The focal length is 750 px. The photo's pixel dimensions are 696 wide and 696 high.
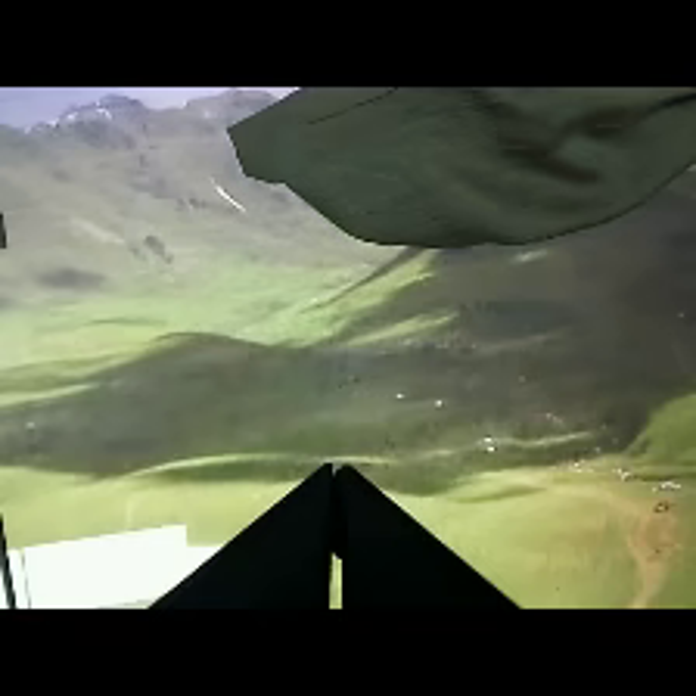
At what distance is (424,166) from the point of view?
44.0cm

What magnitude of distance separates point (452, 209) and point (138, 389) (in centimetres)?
20.8

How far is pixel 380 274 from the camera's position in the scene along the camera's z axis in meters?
0.43

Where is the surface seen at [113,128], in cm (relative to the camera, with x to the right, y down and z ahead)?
(-12.2, -13.4, 43.2)

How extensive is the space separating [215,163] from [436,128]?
132 mm

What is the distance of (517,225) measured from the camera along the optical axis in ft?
1.45

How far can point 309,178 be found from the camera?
1.430 ft

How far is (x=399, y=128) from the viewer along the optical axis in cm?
44.2

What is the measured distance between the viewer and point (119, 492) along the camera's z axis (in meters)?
0.40

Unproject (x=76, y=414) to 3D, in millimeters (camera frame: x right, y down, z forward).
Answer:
(-134, 29, 404)

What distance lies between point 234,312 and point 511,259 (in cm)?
16.5

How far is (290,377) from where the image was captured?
419 millimetres

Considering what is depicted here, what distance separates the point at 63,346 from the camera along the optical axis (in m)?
0.41

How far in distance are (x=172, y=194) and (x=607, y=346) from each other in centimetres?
26.9

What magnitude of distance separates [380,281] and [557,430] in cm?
13.4

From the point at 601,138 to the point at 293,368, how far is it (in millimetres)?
234

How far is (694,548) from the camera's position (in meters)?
0.43

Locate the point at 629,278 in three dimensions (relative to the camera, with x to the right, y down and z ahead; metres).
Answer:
(0.183, -0.050, 0.448)
